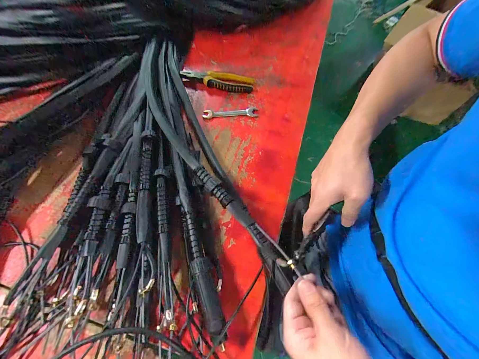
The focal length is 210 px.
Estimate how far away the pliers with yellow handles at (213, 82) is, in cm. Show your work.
Edge pixels: (179, 72), (254, 87)
Real size across the line of sight ~ 20.1 cm
Size in the image = sqrt((254 - 179)**2 + (87 - 72)**2) = 76 px
Distance = focal length * real size / size in the image = 210 * 20.1 / 76 = 55.5 cm
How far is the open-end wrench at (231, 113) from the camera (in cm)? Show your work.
Edge pixels: (202, 114), (257, 112)
Real size across the line of sight ~ 13.4 cm
Size in the image = sqrt((257 - 202)**2 + (114 - 112)**2) = 55 px
Distance = focal length * real size / size in the image = 210 * 13.4 / 55 = 51.2 cm
